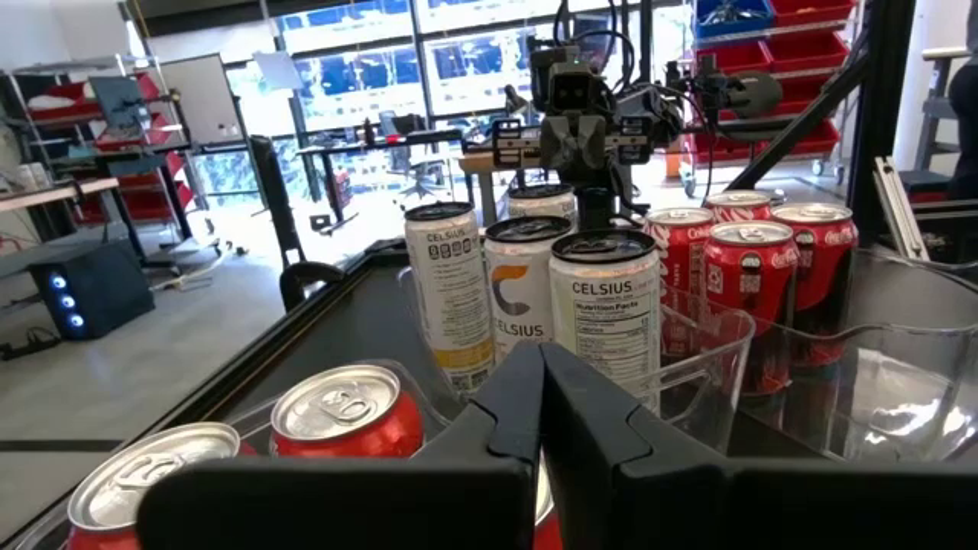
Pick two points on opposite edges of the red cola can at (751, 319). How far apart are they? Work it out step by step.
Actual size ≈ 13.2 cm
Edge pixels: (751, 222), (751, 394)
Size in pixels = 394 - 222 = 172 px
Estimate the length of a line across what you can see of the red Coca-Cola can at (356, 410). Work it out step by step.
Actual size ≈ 6.9 cm
Edge pixels: (274, 410), (419, 410)
Size in pixels = 419 - 274 = 145 px
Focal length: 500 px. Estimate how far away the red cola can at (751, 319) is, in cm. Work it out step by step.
Depth = focal length × actual size / size in pixels = 500 × 13.2 / 172 = 38.4 cm
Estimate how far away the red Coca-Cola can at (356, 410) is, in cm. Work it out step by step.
Depth = focal length × actual size / size in pixels = 500 × 6.9 / 145 = 23.8 cm
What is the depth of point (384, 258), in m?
0.824
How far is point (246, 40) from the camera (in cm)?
399.6
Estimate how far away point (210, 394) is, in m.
0.476
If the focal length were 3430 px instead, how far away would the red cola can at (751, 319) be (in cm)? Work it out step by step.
Depth = focal length × actual size / size in pixels = 3430 × 13.2 / 172 = 263.2 cm
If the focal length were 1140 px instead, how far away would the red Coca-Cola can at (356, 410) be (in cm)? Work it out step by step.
Depth = focal length × actual size / size in pixels = 1140 × 6.9 / 145 = 54.2 cm
